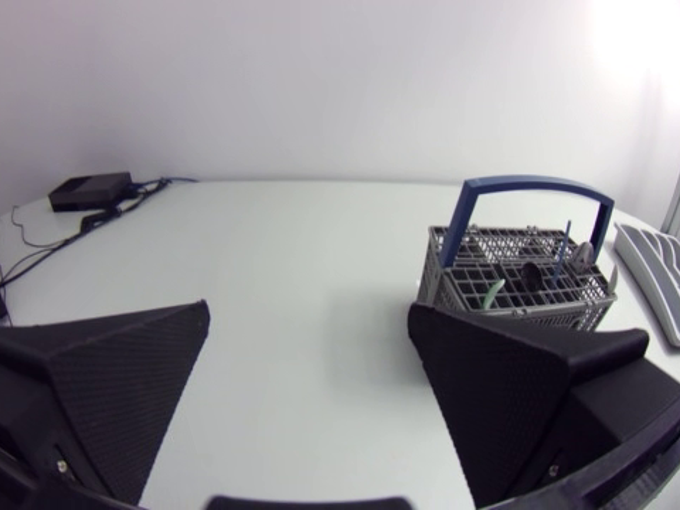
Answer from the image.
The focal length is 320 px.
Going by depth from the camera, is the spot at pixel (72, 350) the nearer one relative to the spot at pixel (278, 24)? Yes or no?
Yes.

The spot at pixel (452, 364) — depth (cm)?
8.4 centimeters.

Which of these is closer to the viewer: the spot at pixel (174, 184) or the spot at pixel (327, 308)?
The spot at pixel (327, 308).

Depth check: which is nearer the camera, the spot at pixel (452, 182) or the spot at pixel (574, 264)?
The spot at pixel (574, 264).

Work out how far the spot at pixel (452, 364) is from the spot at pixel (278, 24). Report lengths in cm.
72.4 centimeters.

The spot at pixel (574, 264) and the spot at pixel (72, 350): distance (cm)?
42.0 centimeters.

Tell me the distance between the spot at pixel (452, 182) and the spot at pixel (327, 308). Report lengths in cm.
54.7 centimeters.

